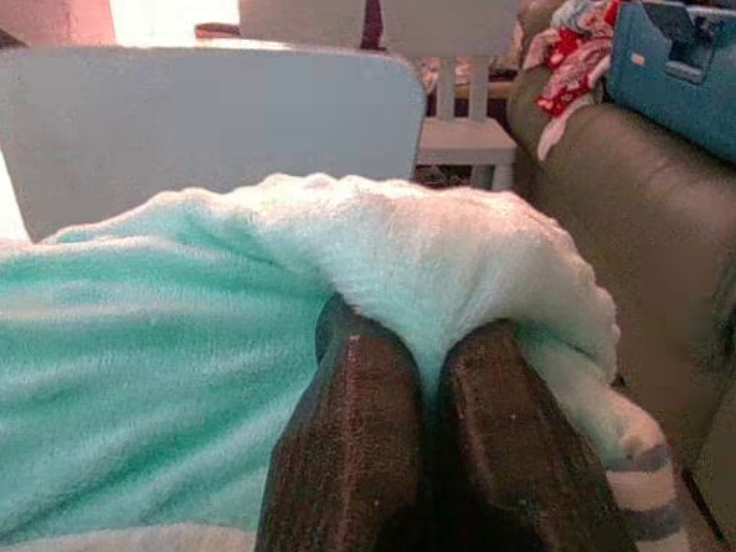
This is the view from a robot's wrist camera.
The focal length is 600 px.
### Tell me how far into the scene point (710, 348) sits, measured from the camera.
about 762 mm

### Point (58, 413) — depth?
about 100 mm

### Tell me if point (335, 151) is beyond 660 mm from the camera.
nope

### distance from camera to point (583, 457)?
about 64 mm

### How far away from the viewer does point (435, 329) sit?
about 76 mm

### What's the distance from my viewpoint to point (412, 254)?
about 81 mm

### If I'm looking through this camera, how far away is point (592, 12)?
about 1290 mm

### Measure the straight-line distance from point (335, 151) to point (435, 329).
about 412 mm

